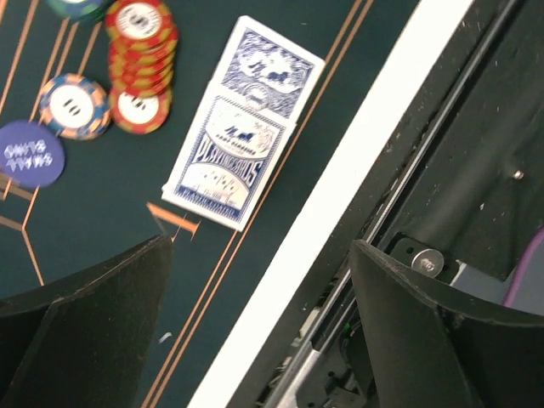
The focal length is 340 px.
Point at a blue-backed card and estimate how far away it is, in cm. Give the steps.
Location: (263, 67)
Endpoints: (224, 49), (309, 93)
Apparent span = √((309 − 224)² + (93 − 49)²) = 96 px
Actual span ≈ 6.4 cm
Distance from the camera = focal length × actual span / apparent span = 340 × 6.4 / 96 = 22.7 cm
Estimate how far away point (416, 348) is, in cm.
8.2
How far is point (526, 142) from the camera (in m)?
0.277
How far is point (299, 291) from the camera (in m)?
0.301
